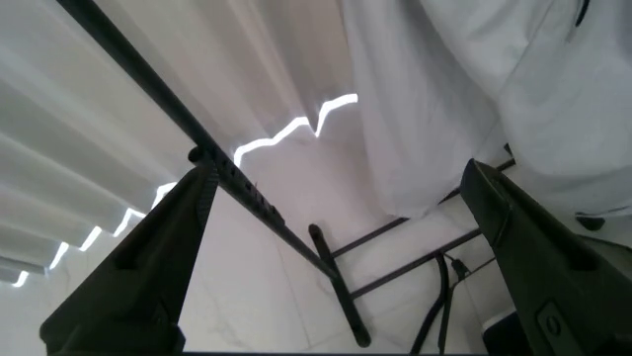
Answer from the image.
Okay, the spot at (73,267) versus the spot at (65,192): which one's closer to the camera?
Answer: spot at (65,192)
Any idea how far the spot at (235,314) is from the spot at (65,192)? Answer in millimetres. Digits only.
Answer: 747
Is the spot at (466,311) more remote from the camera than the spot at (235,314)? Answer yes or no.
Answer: no
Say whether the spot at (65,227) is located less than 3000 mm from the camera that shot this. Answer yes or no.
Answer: yes
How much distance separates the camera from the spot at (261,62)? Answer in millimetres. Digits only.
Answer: 1079
